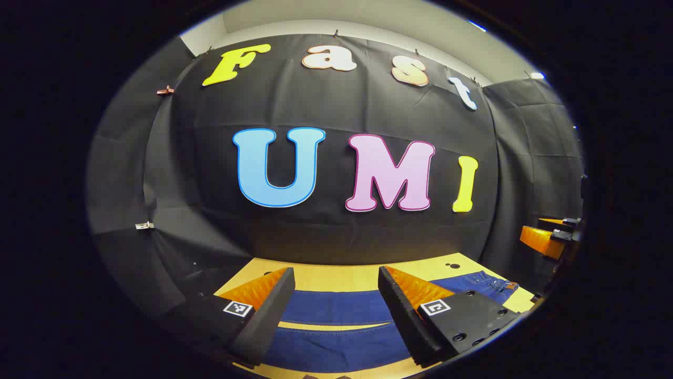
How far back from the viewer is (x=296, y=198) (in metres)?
0.588

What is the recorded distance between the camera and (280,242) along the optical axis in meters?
0.653

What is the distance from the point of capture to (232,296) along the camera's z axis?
0.073 metres

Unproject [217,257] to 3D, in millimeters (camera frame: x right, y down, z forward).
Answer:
(-563, 347, 599)

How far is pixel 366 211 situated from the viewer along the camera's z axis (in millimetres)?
635

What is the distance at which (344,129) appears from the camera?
57.8 centimetres

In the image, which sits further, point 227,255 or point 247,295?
point 227,255

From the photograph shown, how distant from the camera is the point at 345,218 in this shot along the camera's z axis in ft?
2.105

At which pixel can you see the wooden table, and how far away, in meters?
[342, 276], 0.596 meters

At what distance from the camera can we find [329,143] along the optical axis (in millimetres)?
587

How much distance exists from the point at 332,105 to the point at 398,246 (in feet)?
2.367

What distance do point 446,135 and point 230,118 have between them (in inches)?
37.37

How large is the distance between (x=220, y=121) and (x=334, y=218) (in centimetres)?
66.5

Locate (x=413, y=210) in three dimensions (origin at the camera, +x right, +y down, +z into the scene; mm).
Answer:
(324, 86, 651)

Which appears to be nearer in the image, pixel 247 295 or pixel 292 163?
pixel 247 295

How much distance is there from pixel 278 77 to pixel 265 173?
18.56 inches

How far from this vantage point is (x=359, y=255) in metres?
0.671
